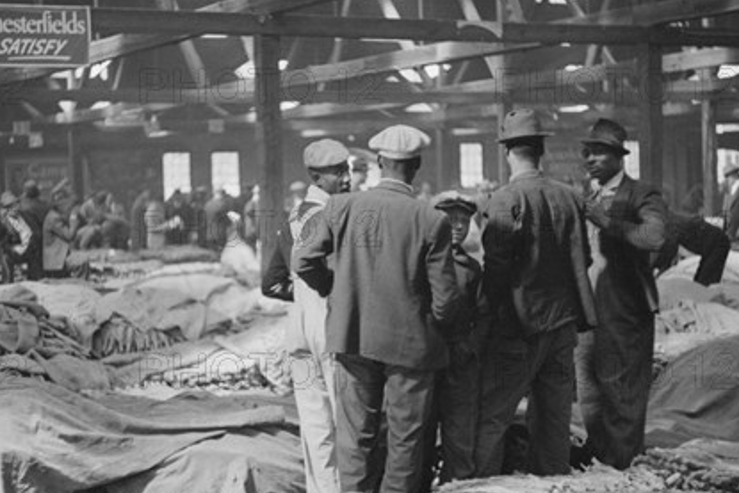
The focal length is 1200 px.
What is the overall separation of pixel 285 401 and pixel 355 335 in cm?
224

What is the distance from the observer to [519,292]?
552 cm

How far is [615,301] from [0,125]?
19.9 meters

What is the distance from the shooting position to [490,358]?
5.56 metres

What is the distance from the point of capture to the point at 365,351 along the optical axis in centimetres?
517

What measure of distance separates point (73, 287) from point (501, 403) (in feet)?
17.0

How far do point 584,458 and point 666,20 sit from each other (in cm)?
751

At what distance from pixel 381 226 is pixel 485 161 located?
82.8 ft

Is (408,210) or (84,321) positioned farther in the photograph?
(84,321)

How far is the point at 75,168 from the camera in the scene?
25.1 meters

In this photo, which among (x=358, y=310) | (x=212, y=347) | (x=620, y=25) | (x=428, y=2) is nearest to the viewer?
(x=358, y=310)

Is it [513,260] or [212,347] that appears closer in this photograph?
[513,260]

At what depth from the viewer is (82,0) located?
738 inches

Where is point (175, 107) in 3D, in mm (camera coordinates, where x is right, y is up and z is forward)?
(-3854, 2759, 23722)

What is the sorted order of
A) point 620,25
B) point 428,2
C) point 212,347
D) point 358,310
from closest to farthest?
point 358,310
point 212,347
point 620,25
point 428,2

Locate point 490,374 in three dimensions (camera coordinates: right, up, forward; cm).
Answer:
(56, -59, 555)

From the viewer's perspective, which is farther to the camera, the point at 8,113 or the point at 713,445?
the point at 8,113

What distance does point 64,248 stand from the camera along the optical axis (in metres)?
13.8

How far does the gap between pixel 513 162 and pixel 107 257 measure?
10.7 meters

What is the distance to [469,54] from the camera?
1462 cm

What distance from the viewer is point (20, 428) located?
570cm

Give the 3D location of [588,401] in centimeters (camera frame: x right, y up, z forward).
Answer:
(109, -77, 600)

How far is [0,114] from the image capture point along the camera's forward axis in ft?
77.0
